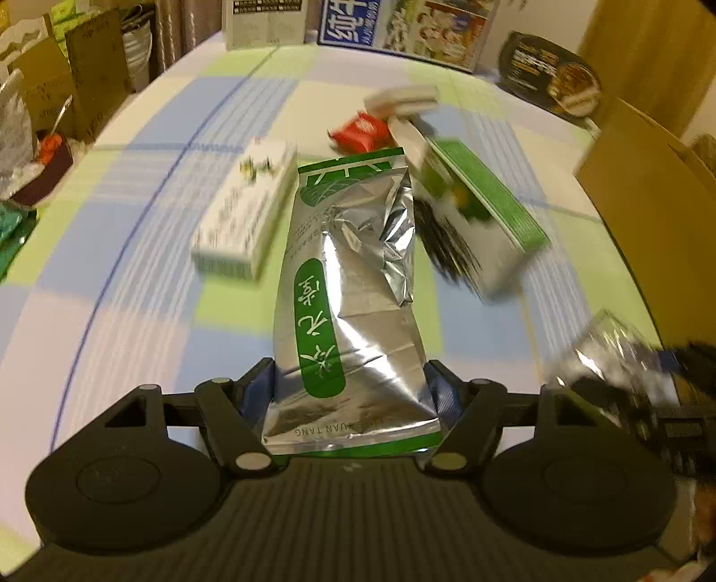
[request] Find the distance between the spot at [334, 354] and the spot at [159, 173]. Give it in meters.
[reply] 0.235 meters
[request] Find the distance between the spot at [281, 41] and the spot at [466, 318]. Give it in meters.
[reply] 0.513 meters
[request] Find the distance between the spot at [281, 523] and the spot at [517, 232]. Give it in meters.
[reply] 0.187 meters
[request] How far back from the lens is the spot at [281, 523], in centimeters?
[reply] 4.4 centimeters
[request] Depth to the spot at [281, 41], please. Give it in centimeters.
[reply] 43.3 centimeters
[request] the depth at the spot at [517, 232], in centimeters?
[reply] 17.9 centimeters
